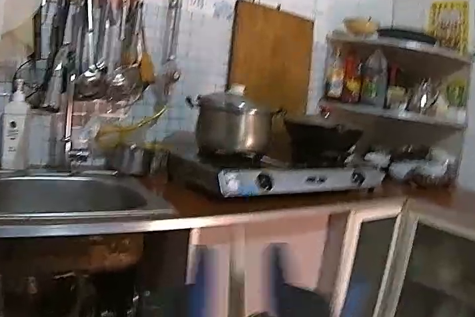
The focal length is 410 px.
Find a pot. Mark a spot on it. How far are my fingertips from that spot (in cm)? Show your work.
Where the fingertips would meet: pixel (236, 264), depth ≈ 13.1 cm
Pot: pixel (232, 125), depth ≈ 122.1 cm
Ahead = object depth - fingertip depth = 122.1 - 13.1 = 109.0 cm
Right of the fingertips ≈ -1.4 cm
Down from the fingertips ≈ -12.9 cm
Distance = sqrt(ahead^2 + right^2 + down^2) = sqrt(109.0^2 + (-1.4)^2 + (-12.9)^2) = 109.8 cm
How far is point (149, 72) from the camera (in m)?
1.359
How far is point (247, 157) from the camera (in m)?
1.288
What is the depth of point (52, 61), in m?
1.075
